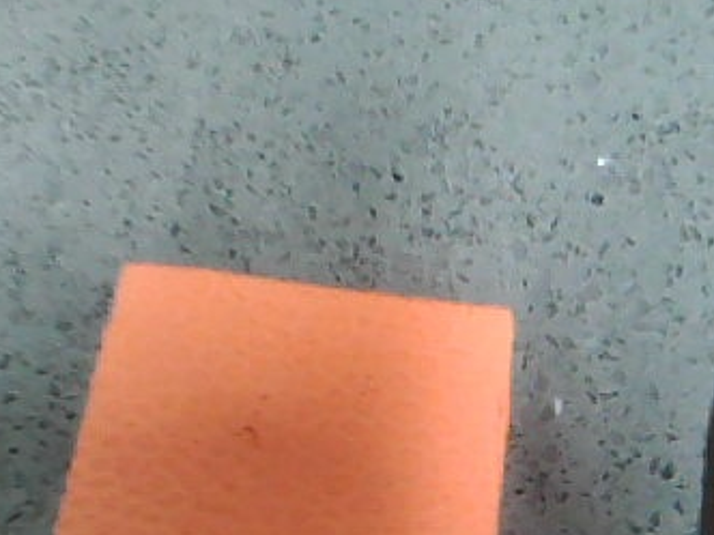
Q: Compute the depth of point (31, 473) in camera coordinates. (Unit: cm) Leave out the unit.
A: 21.3
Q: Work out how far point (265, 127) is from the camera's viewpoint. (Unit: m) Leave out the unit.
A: 0.232
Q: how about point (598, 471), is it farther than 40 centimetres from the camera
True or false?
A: false
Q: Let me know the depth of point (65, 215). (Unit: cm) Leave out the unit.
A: 23.1
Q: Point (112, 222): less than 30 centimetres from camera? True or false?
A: true
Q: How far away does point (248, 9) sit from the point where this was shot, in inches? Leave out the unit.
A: 9.6
